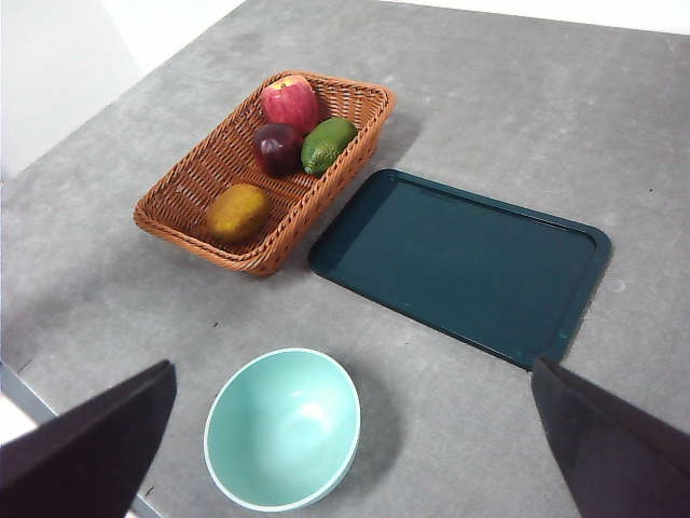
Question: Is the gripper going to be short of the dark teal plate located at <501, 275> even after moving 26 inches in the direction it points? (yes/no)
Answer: No.

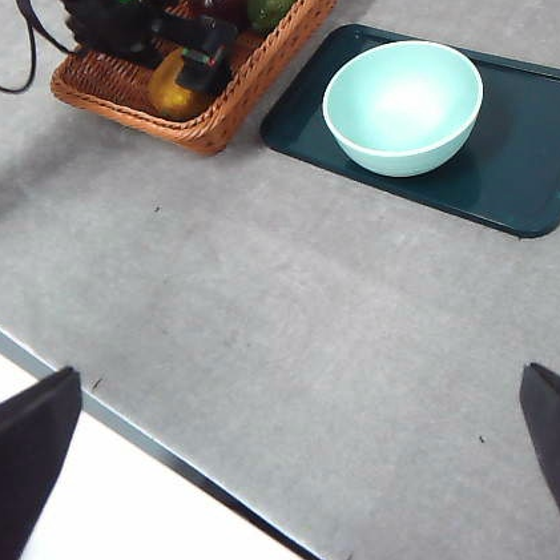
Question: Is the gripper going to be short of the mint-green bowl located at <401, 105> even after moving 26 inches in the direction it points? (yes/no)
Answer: No.

